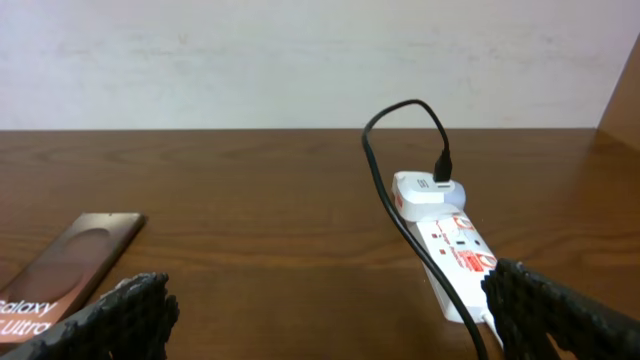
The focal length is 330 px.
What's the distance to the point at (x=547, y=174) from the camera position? 464 mm
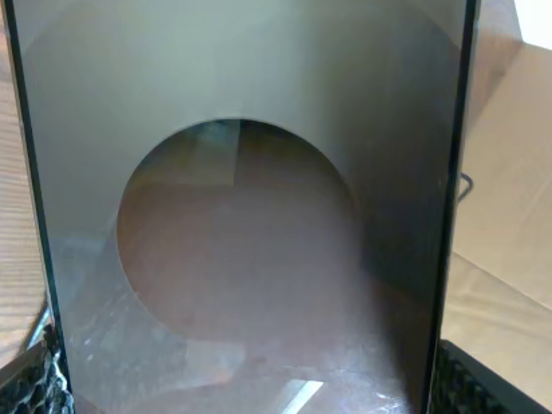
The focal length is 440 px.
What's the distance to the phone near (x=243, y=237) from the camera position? 85 mm
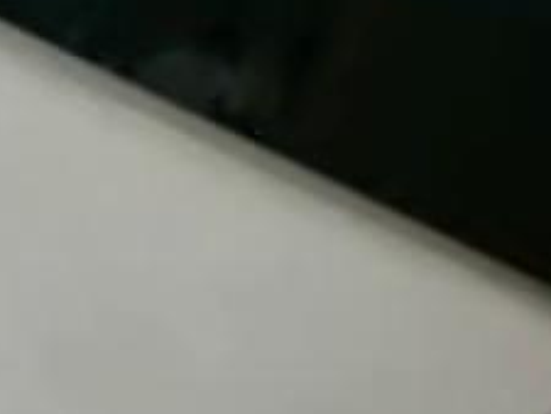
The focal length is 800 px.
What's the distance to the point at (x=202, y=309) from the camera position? 752 mm
